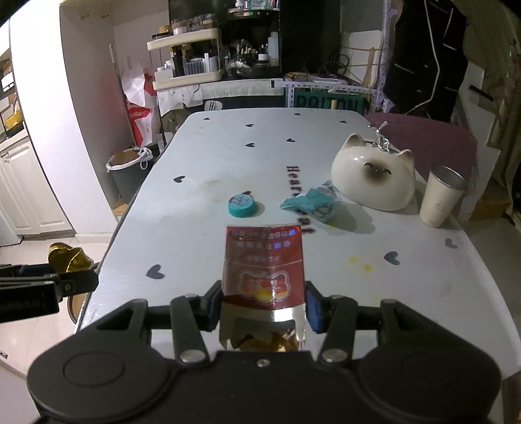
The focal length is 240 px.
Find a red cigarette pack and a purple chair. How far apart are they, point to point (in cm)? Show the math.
Red cigarette pack: at (264, 267), depth: about 13.9 cm
Purple chair: at (430, 137), depth: about 87.3 cm
Offset in the image plane: about 86.8 cm
Depth offset = 87.3 - 13.9 = 73.4 cm
Total distance = sqrt(offset in the image plane^2 + depth offset^2) = sqrt(86.8^2 + 73.4^2) = 113.7 cm
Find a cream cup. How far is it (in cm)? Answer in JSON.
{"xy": [441, 199], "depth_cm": 35.1}
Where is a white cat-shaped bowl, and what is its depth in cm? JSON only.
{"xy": [374, 178], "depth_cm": 39.7}
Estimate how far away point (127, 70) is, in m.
0.997
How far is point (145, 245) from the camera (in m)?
0.374
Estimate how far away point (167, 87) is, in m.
0.908
